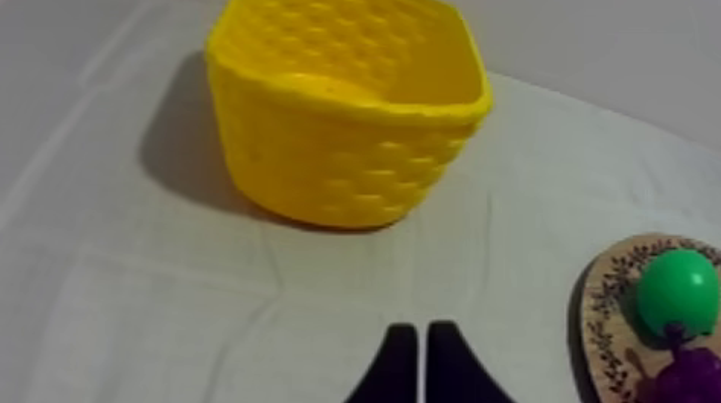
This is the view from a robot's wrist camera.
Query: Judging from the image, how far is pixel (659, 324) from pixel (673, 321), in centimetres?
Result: My estimate is 1.2 cm.
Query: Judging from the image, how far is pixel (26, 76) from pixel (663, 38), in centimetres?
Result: My estimate is 71.5 cm.
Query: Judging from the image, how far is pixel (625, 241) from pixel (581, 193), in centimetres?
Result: My estimate is 8.3 cm.
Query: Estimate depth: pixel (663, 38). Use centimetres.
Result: Its depth is about 65.0 cm.
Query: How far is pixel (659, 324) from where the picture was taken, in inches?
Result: Close to 15.3 in.
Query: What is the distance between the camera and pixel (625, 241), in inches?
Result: I'd say 18.8 in.
